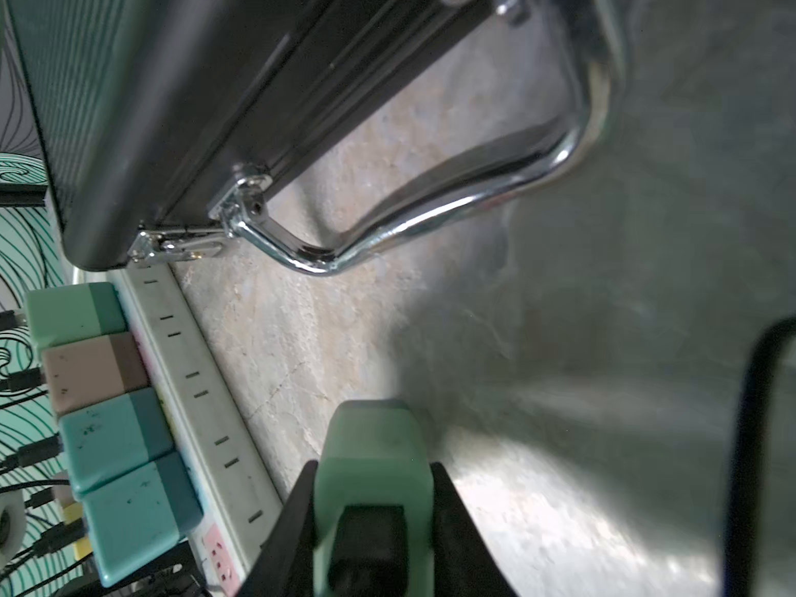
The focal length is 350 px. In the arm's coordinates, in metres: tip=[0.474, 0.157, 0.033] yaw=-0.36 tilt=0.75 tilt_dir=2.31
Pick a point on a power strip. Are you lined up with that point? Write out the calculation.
Power strip: at (239, 499)
Where the gripper would land if it went straight down: (429, 433)
Offset right in the image ≈ -0.104 m
Offset up in the image ≈ -0.068 m
Image right, in the arm's axes = (cos(yaw), sin(yaw)) = (cos(-0.36), sin(-0.36)) = (0.936, -0.352)
Image up, in the arm's axes = (-sin(yaw), cos(yaw)) = (0.352, 0.936)
Move = offset right * image right + offset up * image up = -0.104 * (0.936, -0.352) + (-0.068) * (0.352, 0.936) = (-0.121, -0.027) m
New position = tip + move = (0.474, 0.157) + (-0.121, -0.027) = (0.353, 0.130) m
Distance to move = sqrt((-0.121)^2 + (-0.027)^2) = 0.124 m
Lined up (within 0.02 m)? 0.124 >= 0.02, so no
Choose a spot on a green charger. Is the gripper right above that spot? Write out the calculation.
Green charger: at (71, 313)
Where the gripper would land if it went straight down: (429, 433)
Offset right in the image ≈ -0.228 m
Offset up in the image ≈ 0.015 m
Image right, in the arm's axes = (cos(yaw), sin(yaw)) = (cos(-0.36), sin(-0.36)) = (0.936, -0.352)
Image up, in the arm's axes = (-sin(yaw), cos(yaw)) = (0.352, 0.936)
Move = offset right * image right + offset up * image up = -0.228 * (0.936, -0.352) + 0.015 * (0.352, 0.936) = (-0.208, 0.094) m
New position = tip + move = (0.474, 0.157) + (-0.208, 0.094) = (0.266, 0.251) m
Distance to move = sqrt((-0.208)^2 + 0.094^2) = 0.228 m
Lined up (within 0.02 m)? 0.228 >= 0.02, so no
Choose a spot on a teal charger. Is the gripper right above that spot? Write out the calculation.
Teal charger: at (115, 435)
Where the gripper would land if it went straight down: (429, 433)
Offset right in the image ≈ -0.169 m
Offset up in the image ≈ -0.042 m
Image right, in the arm's axes = (cos(yaw), sin(yaw)) = (cos(-0.36), sin(-0.36)) = (0.936, -0.352)
Image up, in the arm's axes = (-sin(yaw), cos(yaw)) = (0.352, 0.936)
Move = offset right * image right + offset up * image up = -0.169 * (0.936, -0.352) + (-0.042) * (0.352, 0.936) = (-0.173, 0.020) m
New position = tip + move = (0.474, 0.157) + (-0.173, 0.020) = (0.301, 0.177) m
Distance to move = sqrt((-0.173)^2 + 0.020^2) = 0.174 m
Lined up (within 0.02 m)? 0.174 >= 0.02, so no
